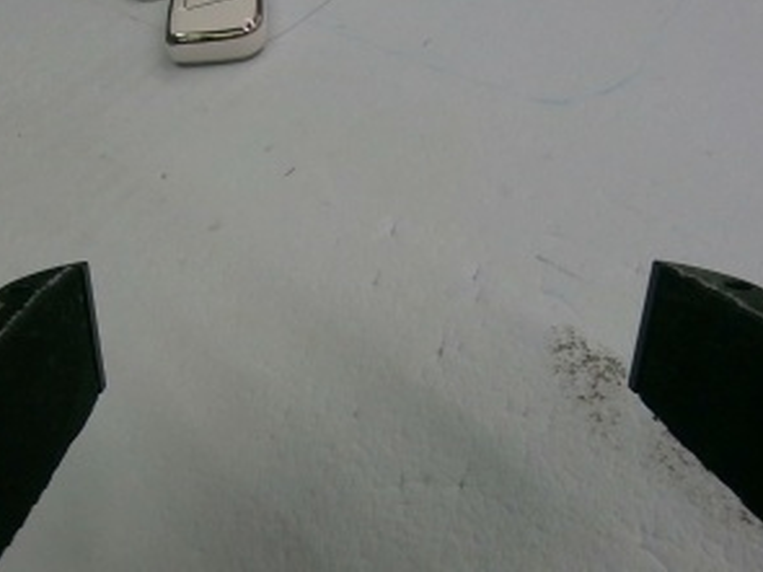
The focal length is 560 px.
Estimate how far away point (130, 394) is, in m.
0.149
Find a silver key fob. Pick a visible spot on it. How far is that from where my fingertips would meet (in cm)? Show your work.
Where the fingertips would meet: at (349, 293), depth ≈ 11.2 cm
Silver key fob: at (215, 11), depth ≈ 22.7 cm
Ahead = object depth − fingertip depth = 22.7 − 11.2 = 11.5 cm
Right of the fingertips ≈ -4.5 cm
Down from the fingertips ≈ -10.7 cm
Total distance = √(ahead² + right² + down²) = √(11.5² + (-4.5)² + (-10.7)²) = 16.3 cm
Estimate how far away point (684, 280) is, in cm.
8.2
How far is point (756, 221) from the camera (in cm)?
16.4
